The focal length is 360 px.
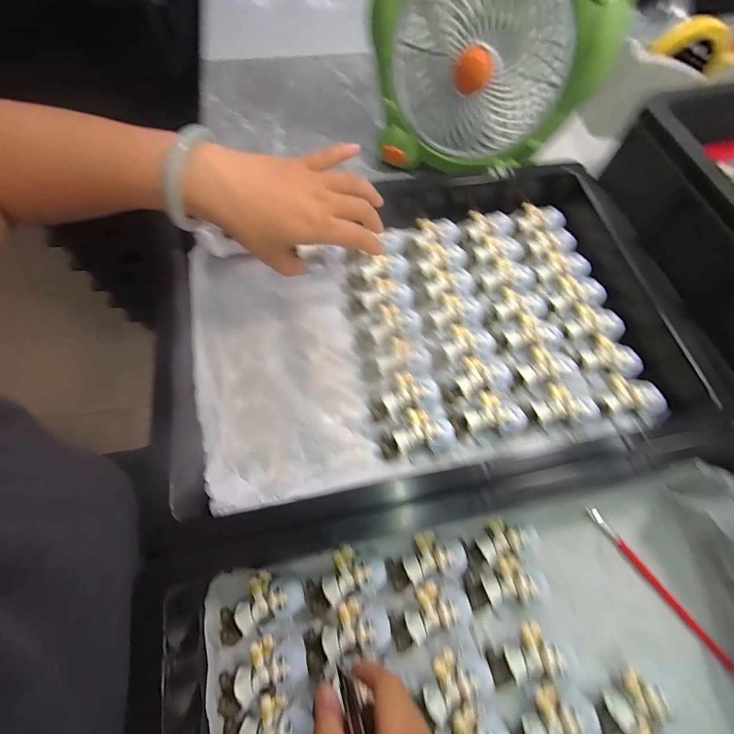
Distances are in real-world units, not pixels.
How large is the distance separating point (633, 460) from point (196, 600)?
373mm

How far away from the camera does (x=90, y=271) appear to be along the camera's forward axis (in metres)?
0.966

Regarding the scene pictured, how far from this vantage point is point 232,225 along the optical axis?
10.44 inches

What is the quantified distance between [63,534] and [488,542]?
0.288 metres

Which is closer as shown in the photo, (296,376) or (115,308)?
(296,376)

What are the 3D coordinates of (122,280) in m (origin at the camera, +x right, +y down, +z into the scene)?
(-0.679, -0.241, 1.024)

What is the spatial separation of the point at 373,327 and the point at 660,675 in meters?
0.367

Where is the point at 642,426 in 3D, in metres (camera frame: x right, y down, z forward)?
(0.243, 0.053, 0.314)

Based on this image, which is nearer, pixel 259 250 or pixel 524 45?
pixel 259 250

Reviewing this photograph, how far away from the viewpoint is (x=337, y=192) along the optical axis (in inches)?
11.06

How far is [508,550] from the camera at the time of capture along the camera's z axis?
296 mm

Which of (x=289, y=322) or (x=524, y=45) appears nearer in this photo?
(x=289, y=322)

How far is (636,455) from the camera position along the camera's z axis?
1.009 ft

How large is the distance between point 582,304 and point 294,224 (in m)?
0.292

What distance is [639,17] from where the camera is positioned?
62.8 cm

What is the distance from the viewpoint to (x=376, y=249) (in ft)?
0.996

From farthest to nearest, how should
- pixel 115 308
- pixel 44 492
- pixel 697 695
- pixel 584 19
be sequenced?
pixel 115 308, pixel 584 19, pixel 697 695, pixel 44 492

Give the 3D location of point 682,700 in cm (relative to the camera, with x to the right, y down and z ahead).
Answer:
(24.2, 25.4, 27.0)

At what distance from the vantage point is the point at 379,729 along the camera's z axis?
17.5 cm

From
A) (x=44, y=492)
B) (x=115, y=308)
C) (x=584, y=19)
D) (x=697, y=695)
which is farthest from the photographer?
(x=115, y=308)

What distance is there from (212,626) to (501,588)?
219 millimetres

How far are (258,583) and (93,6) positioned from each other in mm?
780

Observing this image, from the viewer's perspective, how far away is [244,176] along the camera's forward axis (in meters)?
0.243
